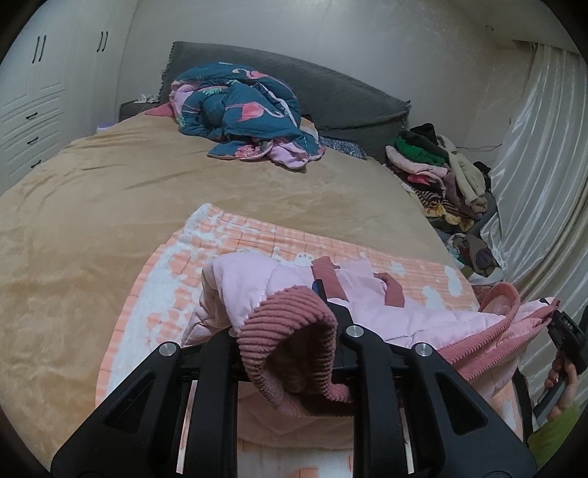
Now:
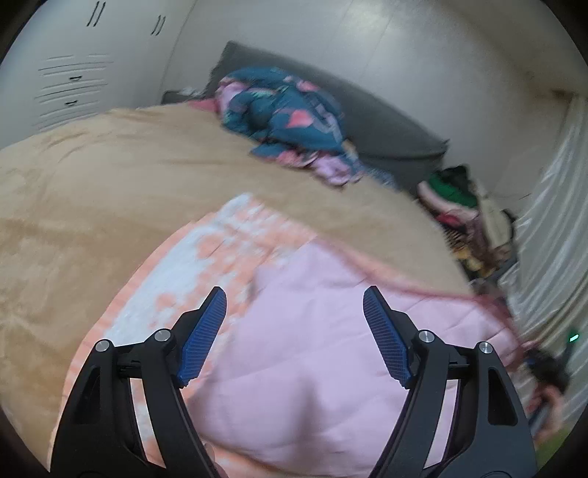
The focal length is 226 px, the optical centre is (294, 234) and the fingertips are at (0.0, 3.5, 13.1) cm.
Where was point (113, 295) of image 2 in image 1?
[114, 324]
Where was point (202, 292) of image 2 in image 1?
[181, 306]
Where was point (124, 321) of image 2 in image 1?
[127, 344]
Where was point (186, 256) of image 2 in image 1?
[163, 277]
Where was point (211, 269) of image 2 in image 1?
[185, 284]
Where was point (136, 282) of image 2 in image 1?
[128, 310]
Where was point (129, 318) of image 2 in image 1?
[130, 341]
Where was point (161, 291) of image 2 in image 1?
[149, 313]
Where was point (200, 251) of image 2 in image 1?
[174, 270]
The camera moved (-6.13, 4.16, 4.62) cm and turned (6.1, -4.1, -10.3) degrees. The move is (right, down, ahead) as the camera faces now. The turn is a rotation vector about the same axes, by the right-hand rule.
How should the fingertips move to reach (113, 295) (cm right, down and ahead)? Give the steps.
Same point in image 1: (114, 324)
Lens distortion: too large to triangulate
Depth by eye ≈ 22.1 cm
Right of the camera ≈ -23.9 cm
Down from the camera ≈ 8.0 cm
From the fingertips = (right, down, depth) - fingertips = (-23.9, 8.0, 22.1) - (0.0, 3.5, 13.1) = (-23.9, 4.5, 9.0) cm
Between the fingers? no
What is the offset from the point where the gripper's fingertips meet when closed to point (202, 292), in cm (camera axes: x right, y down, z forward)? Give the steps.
Same point in image 1: (181, 306)
Lens distortion: too large to triangulate
Depth by eye ≈ 29.5 cm
Right of the camera ≈ -13.0 cm
Down from the camera ≈ 8.3 cm
From the fingertips = (right, down, depth) - fingertips = (-13.0, 8.3, 29.5) - (0.0, 3.5, 13.1) = (-13.0, 4.8, 16.4) cm
Between the fingers? no
